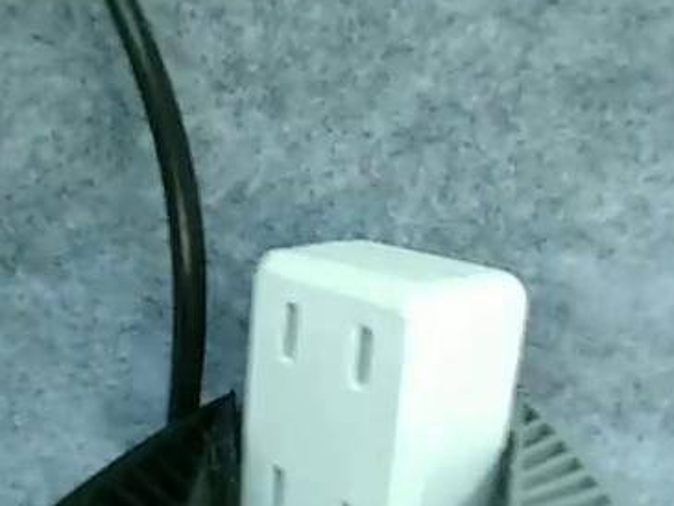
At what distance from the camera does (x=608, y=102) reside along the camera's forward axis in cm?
11.4

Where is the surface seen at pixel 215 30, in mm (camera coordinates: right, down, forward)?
(-16, -29, 110)

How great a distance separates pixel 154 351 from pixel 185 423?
11 millimetres

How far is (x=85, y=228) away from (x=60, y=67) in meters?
0.021

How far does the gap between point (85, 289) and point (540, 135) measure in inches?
2.53

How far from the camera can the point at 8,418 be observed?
11.3cm

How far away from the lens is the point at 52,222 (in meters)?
0.110

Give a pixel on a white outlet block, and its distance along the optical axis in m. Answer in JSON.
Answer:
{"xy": [377, 449], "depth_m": 0.098}

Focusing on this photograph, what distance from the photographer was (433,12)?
0.111 m

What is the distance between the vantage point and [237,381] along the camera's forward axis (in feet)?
0.378

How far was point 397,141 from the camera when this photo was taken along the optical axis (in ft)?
0.370

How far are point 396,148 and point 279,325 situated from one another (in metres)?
0.029

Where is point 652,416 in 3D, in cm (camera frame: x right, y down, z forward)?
(4.4, 2.3, 11.9)

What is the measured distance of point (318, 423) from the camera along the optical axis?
10.3 cm

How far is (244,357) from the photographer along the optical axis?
0.115 metres
